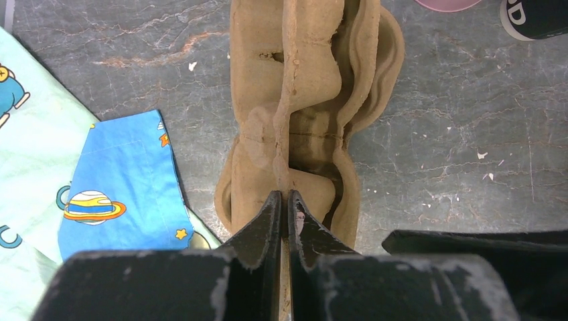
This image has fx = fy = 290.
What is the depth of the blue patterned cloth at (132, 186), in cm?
30.2
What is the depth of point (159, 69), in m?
0.29
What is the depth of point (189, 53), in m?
0.29
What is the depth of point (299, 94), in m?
0.15
